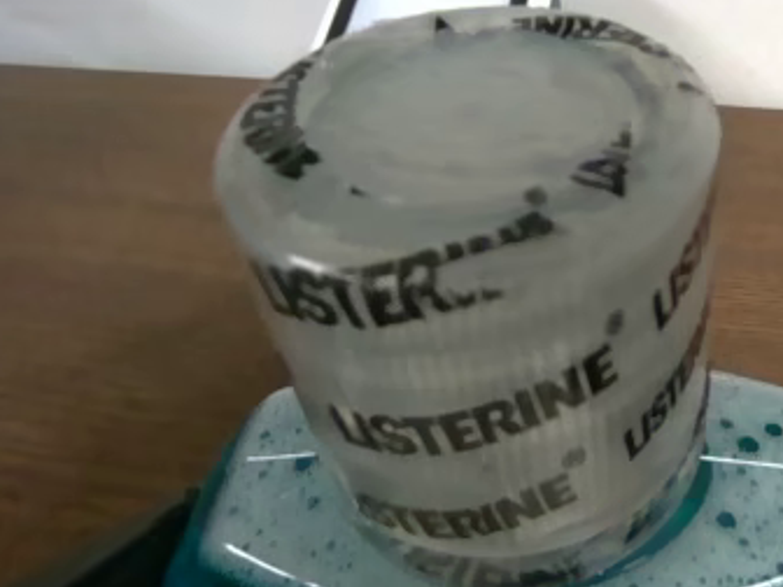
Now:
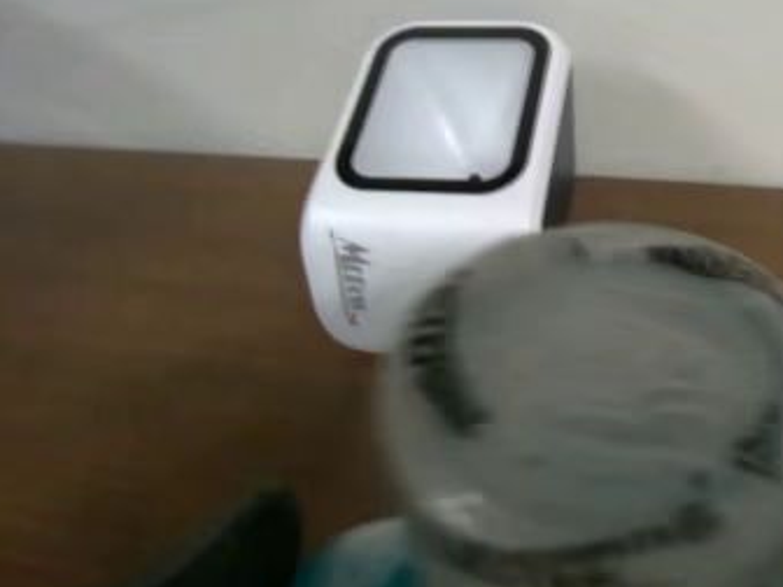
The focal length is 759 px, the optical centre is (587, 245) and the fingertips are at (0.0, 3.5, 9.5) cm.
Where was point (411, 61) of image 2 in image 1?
out of view
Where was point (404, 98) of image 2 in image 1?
[387, 4]
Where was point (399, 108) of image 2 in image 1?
[381, 14]
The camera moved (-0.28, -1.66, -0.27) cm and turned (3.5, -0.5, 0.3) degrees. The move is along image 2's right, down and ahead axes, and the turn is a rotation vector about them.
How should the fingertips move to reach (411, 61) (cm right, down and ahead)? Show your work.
In image 1: out of view, so can't triangulate
Estimated depth ≈ 30.9 cm
Right of the camera = (x − centre x) × depth ÷ focal length = (411 − 587) × 30.9 ÷ 759 = -7.2 cm
Down from the camera = (y − centre y) × depth ÷ focal length = (61 − 245) × 30.9 ÷ 759 = -7.5 cm
Offset = (right, down, depth) − fingertips = (-7.2, -7.5, 30.9) − (0.0, 3.5, 9.5) = (-7.2, -11.0, 21.4) cm
Between the fingers? no
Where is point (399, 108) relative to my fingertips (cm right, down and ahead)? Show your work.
In image 1: (381, 14)
Lens distortion: small
Without the rotation = (381, 14) rotated by (-3.5, 0.5, -0.3) degrees = (390, 65)
Disparity in y = 65 − 108 = -43 px
Pixels from centre = 65 − 245 = -180 px
Depth = (focal length × move down − pixels from centre × move ahead) ÷ disparity = (759 × (-1.66) − (-180) × (-0.27)) ÷ (-43) = (-1259.94 − 48.6) ÷ (-43) = -1308.54 ÷ (-43) = 30.4 cm
Right of the camera = (x − centre x) × depth ÷ focal length = (399 − 587) × 30.4 ÷ 759 = -7.5 cm
Down from the camera = (y − centre y) × depth ÷ focal length = (108 − 245) × 30.4 ÷ 759 = -5.5 cm
Offset = (right, down, depth) − fingertips = (-7.5, -5.5, 30.4) − (0.0, 3.5, 9.5) = (-7.5, -9.0, 20.9) cm
Between the fingers? no
